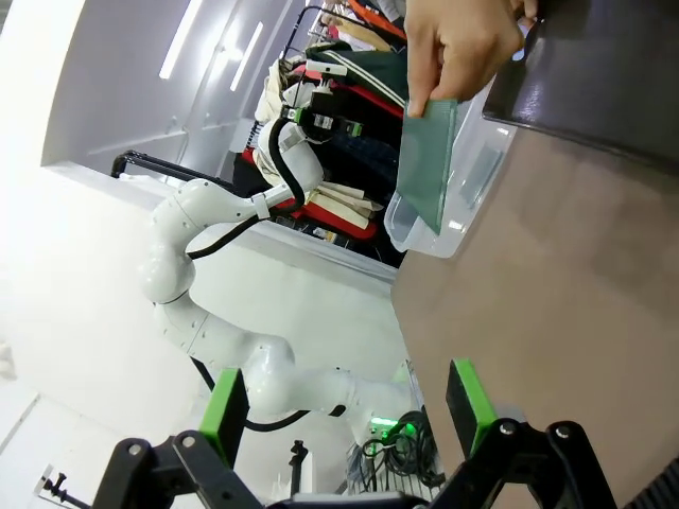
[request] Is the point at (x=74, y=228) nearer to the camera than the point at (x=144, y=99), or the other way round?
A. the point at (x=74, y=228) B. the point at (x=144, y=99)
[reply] A
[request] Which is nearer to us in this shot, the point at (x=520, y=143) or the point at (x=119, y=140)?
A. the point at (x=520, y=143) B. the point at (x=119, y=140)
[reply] A
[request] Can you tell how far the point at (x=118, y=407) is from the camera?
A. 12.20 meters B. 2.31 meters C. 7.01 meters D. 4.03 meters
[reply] B
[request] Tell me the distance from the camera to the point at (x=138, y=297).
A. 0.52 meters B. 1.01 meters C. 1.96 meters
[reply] C
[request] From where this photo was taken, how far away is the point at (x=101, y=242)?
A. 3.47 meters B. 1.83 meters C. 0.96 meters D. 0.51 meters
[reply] B
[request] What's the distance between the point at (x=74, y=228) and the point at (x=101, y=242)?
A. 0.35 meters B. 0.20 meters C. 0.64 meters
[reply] B
